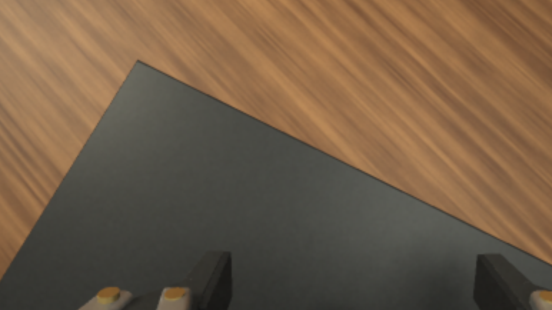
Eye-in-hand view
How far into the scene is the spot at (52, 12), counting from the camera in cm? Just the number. 28.9
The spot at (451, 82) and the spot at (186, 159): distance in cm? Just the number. 16.6
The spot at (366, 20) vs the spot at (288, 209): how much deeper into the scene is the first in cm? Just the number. 9.8
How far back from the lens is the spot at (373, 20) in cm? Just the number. 26.0
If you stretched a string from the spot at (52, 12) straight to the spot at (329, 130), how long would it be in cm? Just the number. 19.3
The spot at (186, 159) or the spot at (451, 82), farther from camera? spot at (451, 82)
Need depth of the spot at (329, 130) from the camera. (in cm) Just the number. 25.2
